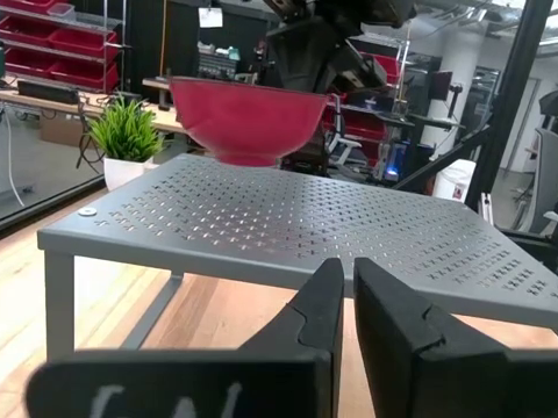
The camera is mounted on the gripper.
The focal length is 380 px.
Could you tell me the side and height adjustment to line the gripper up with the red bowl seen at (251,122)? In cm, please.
5 cm left, 3 cm up.
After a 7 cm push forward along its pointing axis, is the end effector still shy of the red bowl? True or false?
True.
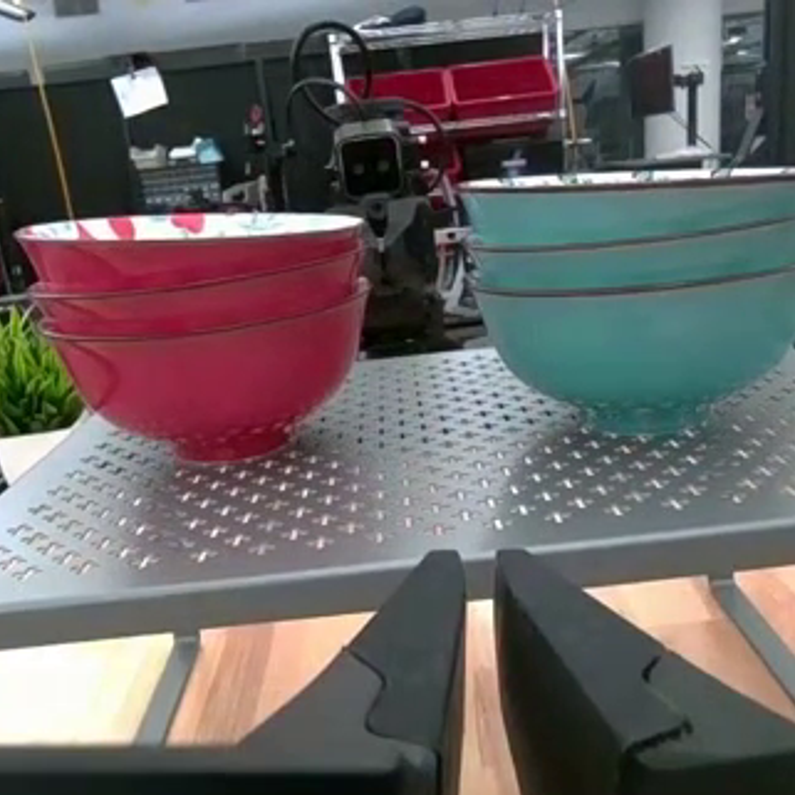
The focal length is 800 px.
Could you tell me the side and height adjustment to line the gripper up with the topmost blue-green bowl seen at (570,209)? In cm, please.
3 cm right, 4 cm up.
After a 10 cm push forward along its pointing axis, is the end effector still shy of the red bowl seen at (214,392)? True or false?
True.
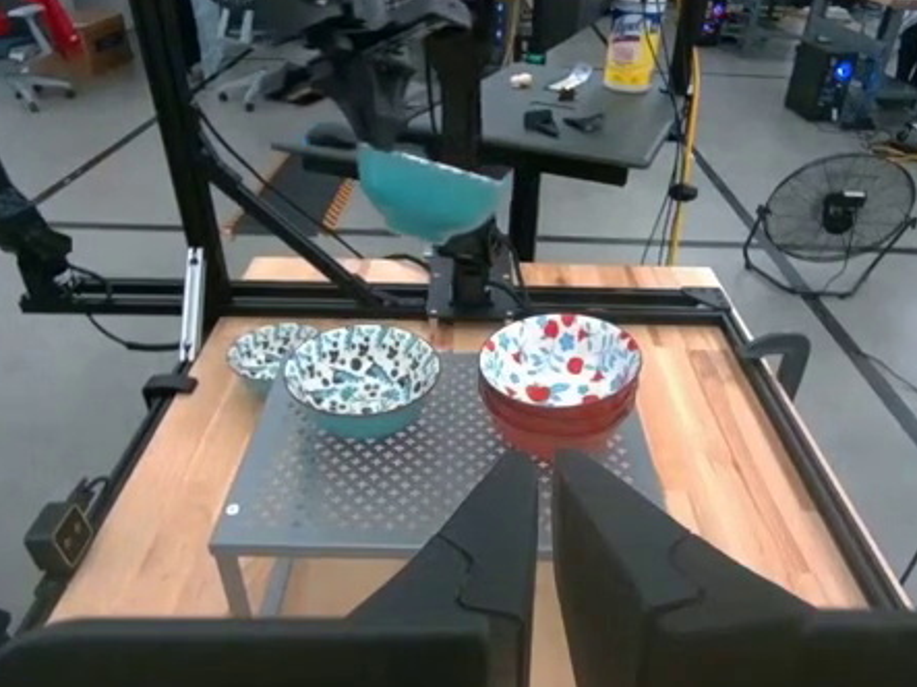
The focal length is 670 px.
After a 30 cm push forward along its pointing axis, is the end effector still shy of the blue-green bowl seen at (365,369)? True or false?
True.
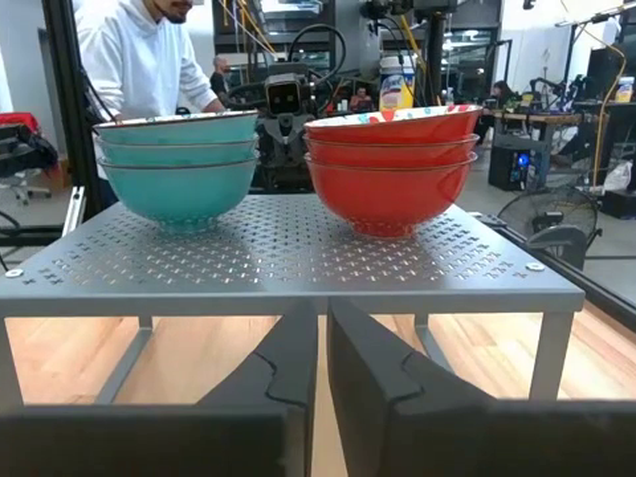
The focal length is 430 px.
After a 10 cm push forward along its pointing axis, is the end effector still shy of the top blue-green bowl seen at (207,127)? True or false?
True.
